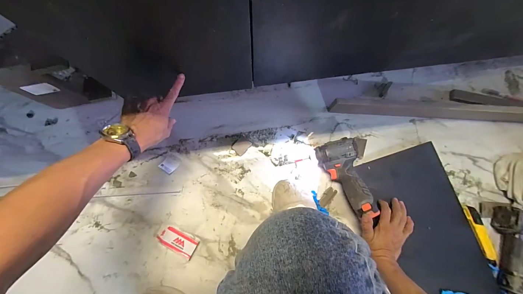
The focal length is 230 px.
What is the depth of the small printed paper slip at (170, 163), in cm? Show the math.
Edges: (176, 156), (163, 170)
True size: about 5.3 cm
Size in the image = sqrt((176 - 163)^2 + (170 - 156)^2) = 19 px
Depth = focal length * true size / size in the image = 230 * 5.3 / 19 = 64.2 cm
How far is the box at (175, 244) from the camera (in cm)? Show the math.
Edges: (160, 230), (194, 250)
True size: about 10.3 cm
Size in the image = sqrt((194 - 160)^2 + (250 - 230)^2) = 39 px
Depth = focal length * true size / size in the image = 230 * 10.3 / 39 = 60.7 cm
